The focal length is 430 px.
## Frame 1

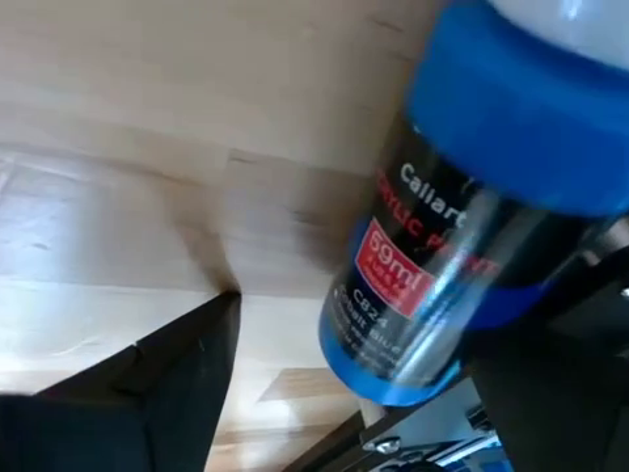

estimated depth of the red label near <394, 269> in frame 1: 73 mm
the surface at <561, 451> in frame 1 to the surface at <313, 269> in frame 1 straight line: 59 mm
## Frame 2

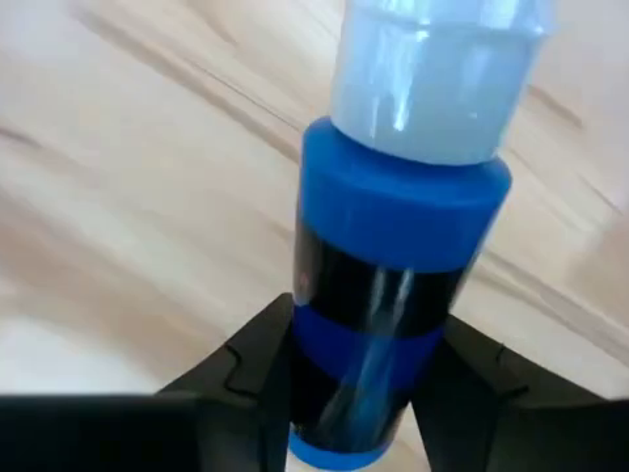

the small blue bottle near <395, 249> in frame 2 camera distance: 63 mm
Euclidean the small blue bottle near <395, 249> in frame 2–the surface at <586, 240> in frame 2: 142 mm
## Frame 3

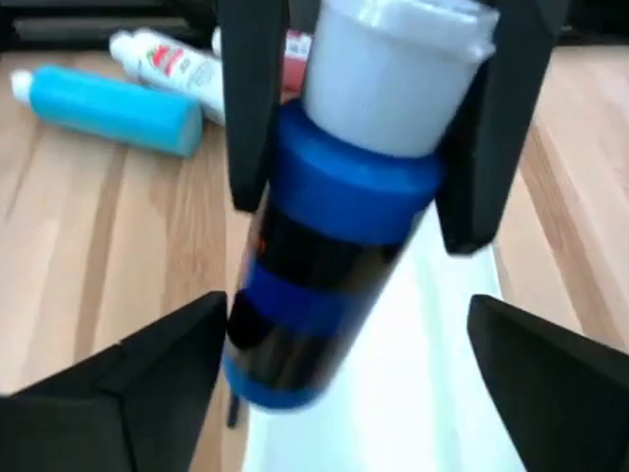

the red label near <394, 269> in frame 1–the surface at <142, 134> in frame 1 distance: 46 mm
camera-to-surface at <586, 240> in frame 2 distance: 168 mm
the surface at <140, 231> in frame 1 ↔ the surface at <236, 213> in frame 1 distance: 18 mm
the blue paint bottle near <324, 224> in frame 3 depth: 71 mm
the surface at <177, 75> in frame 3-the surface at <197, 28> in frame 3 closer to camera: The surface at <177, 75> in frame 3
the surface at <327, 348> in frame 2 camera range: 76 mm
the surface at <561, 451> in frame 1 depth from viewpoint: 69 mm
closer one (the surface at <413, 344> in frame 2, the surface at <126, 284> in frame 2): The surface at <413, 344> in frame 2
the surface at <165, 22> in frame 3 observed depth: 439 mm
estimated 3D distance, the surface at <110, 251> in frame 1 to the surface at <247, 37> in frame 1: 50 mm
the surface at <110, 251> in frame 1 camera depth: 83 mm
